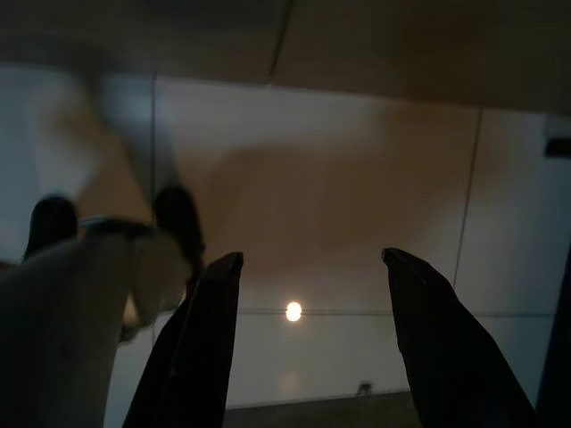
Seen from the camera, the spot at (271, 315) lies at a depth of 648mm.
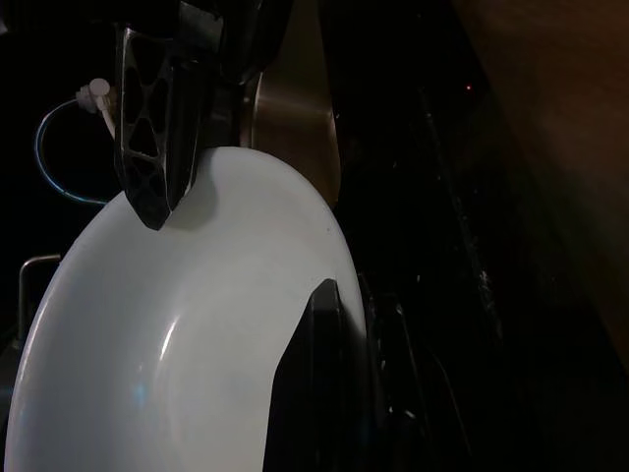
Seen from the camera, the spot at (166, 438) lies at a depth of 150mm.
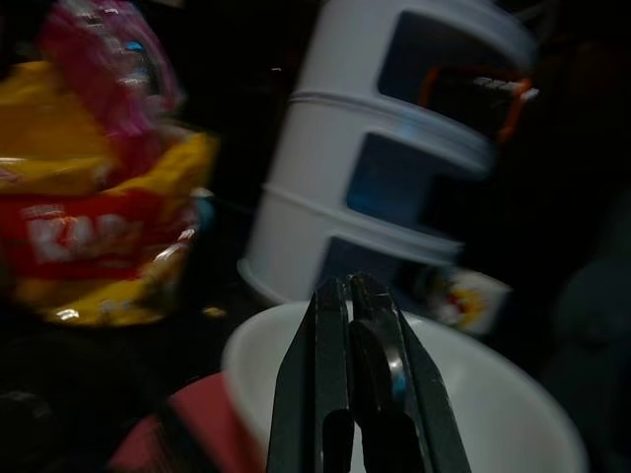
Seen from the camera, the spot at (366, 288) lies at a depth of 92mm.
